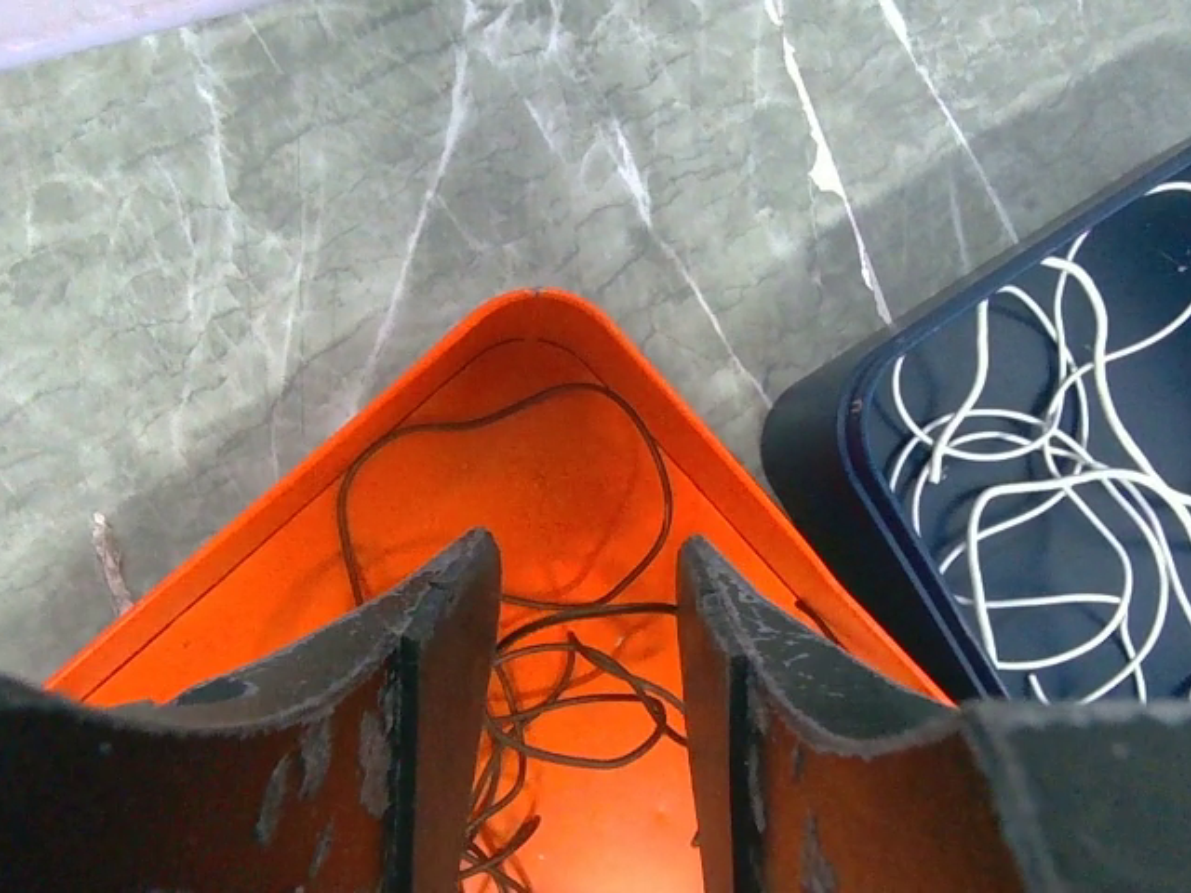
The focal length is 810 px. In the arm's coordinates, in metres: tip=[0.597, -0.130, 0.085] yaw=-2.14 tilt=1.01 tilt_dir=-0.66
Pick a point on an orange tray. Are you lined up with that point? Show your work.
Orange tray: at (548, 475)
Spot straight below the gripper: (560, 545)
Error right in the image ≈ -0.004 m
Error up in the image ≈ 0.019 m
Image right, in the arm's axes = (cos(yaw), sin(yaw)) = (cos(-2.14), sin(-2.14)) = (-0.539, -0.842)
Image up, in the arm's axes = (-sin(yaw), cos(yaw)) = (0.842, -0.539)
Move = error right · image right + error up · image up = -0.004 · (-0.539, -0.842) + 0.019 · (0.842, -0.539) = (0.018, -0.007) m
Target = tip + move = (0.597, -0.130) + (0.018, -0.007) = (0.615, -0.137) m
Length of the move = √(0.018² + (-0.007)²) = 0.019 m
Lined up (within 0.02 m)? 0.019 < 0.02, so yes
